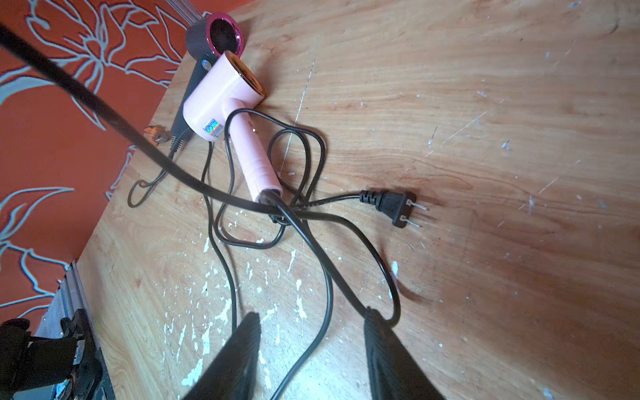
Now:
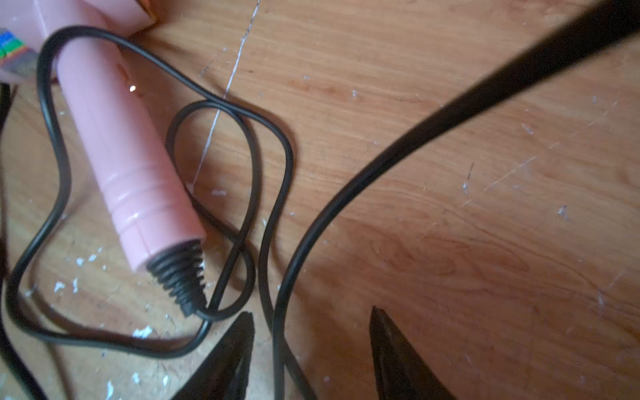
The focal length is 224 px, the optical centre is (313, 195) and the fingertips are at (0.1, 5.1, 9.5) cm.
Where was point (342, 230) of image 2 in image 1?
[351, 182]
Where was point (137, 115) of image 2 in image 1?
[255, 140]
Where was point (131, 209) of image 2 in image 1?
[253, 176]
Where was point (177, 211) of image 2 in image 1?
[270, 176]
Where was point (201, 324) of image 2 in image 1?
[280, 228]
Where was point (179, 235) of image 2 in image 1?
[270, 185]
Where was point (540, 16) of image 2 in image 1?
[503, 5]
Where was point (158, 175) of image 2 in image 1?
[263, 163]
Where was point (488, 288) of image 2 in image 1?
[440, 203]
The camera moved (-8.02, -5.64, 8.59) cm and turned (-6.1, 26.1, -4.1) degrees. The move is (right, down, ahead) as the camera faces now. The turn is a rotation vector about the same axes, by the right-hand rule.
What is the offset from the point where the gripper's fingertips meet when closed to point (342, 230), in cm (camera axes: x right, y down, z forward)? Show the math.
Match in image 1: (351, 182)
Lens distortion: small
Without the rotation = (351, 182) rotated by (6.1, -26.1, 4.1) degrees = (248, 156)
Disparity in x = 248 - 342 = -94 px
Pixels from centre = 248 - 313 = -65 px
Depth = (focal length · move right - pixels from centre · move ahead) / disparity = (224 · (-8.02) - (-65) · 8.59) / (-94) = (-1796.48 - (-558.35)) / (-94) = -1238.13 / (-94) = 13.2 cm
Right of the camera ≈ 1.7 cm
Down from the camera ≈ 1.9 cm
Offset = (right, down, depth) - fingertips = (1.7, 1.9, 13.2) - (0.1, 5.1, 9.5) = (1.6, -3.2, 3.7) cm
Between the fingers? no
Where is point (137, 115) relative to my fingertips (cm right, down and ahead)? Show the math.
Match in image 1: (255, 140)
Lens distortion: small, but non-square pixels can throw off triangulation
Depth by eye ≈ 12.4 cm
Right of the camera ≈ -9.8 cm
Down from the camera ≈ -4.1 cm
Offset = (right, down, depth) - fingertips = (-9.8, -4.1, 12.4) - (0.1, 5.1, 9.5) = (-9.9, -9.2, 2.9) cm
Between the fingers? no
